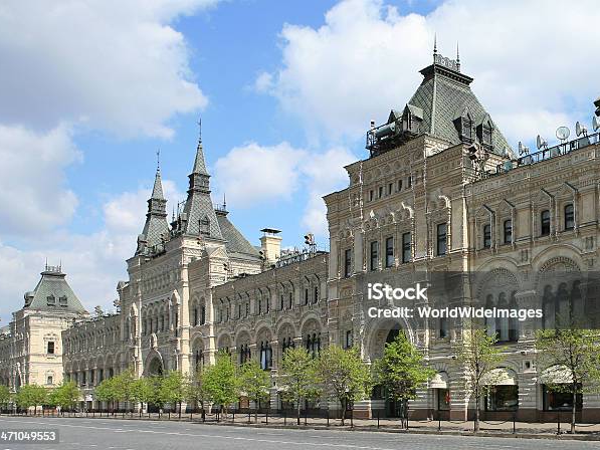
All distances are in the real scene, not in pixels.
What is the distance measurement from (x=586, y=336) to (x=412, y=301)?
59.8 ft

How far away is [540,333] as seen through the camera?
4602 cm

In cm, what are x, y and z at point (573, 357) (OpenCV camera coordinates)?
(1379, 666, 4387)

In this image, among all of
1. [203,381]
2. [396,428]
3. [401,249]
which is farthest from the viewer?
[203,381]

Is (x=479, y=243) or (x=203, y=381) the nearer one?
(x=479, y=243)

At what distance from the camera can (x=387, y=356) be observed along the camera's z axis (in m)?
56.2

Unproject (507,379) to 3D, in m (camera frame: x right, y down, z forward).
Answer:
(12.71, 9.47, 53.40)

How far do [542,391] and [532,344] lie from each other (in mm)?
2827

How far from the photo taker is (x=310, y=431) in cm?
5325

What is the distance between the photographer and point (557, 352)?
45898mm

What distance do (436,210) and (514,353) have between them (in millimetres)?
11788

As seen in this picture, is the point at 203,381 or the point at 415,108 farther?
the point at 203,381

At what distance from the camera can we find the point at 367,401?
65.3 m

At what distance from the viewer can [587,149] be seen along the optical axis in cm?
4980

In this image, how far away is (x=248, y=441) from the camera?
131ft

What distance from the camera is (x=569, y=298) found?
50.5 metres

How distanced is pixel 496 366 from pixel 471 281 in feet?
19.5

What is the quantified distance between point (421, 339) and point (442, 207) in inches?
363

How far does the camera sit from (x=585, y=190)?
164 ft

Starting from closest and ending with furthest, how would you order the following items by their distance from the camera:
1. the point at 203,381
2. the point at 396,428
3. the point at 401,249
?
the point at 396,428
the point at 401,249
the point at 203,381

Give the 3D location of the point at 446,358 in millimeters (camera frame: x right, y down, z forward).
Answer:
(9825, 8916, 58244)

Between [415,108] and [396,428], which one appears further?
[415,108]

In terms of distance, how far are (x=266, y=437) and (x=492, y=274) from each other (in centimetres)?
1995
